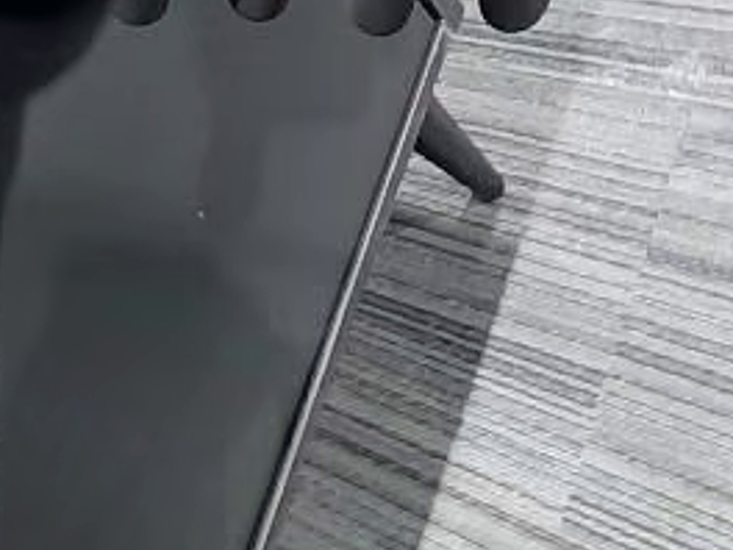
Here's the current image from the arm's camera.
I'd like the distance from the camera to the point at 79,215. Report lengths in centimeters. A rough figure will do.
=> about 28 centimeters
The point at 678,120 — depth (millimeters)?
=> about 629 millimeters
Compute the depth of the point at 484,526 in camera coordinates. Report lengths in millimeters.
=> about 622 millimeters
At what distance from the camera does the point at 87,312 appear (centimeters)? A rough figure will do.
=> about 29 centimeters
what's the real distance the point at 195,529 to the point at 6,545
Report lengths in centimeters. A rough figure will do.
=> about 10 centimeters
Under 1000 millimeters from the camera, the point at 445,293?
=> yes
